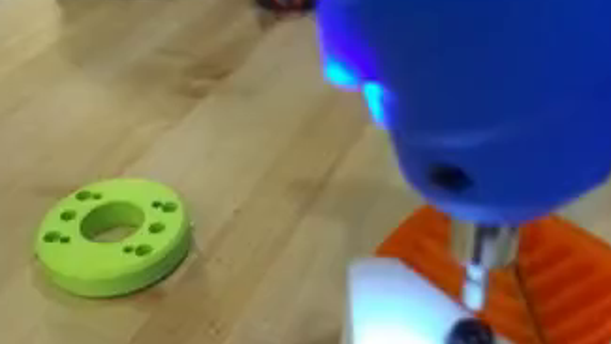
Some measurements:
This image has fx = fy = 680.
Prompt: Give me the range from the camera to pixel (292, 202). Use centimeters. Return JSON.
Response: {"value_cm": 45.0}

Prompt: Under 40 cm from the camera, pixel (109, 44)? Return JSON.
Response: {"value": false}

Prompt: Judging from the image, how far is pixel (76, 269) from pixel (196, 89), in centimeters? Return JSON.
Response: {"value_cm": 23.1}

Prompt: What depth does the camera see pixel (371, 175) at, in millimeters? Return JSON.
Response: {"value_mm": 470}

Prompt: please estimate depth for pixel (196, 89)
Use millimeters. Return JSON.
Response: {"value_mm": 570}

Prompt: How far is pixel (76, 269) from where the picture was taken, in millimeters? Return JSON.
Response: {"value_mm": 377}

